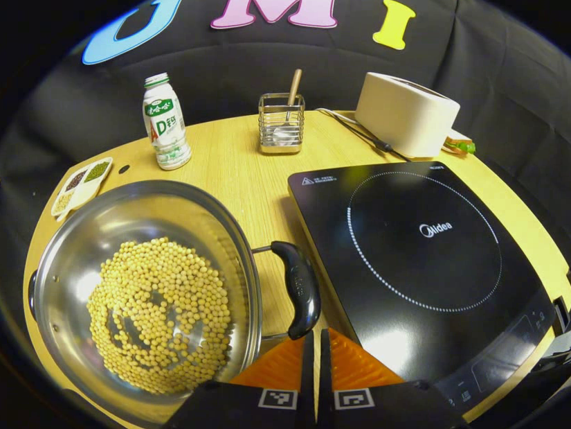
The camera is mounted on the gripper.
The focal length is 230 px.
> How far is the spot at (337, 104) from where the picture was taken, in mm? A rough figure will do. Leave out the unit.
631
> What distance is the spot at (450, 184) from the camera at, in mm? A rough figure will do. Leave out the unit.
247
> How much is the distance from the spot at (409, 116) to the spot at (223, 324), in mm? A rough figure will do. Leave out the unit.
438
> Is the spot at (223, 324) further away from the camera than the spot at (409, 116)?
no
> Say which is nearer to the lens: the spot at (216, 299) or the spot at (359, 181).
spot at (216, 299)
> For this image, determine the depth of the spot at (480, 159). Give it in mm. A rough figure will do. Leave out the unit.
669
